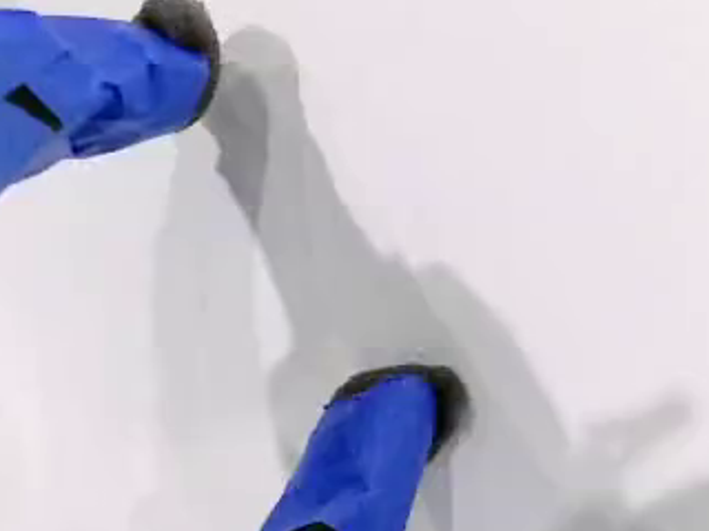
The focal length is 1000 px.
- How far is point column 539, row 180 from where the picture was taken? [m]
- approx. 0.123 m
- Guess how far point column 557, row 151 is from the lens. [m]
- approx. 0.121 m
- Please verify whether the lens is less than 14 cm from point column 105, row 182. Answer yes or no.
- no
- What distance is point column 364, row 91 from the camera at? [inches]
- approx. 5.4 in
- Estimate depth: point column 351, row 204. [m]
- approx. 0.142 m
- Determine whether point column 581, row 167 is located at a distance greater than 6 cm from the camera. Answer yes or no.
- yes
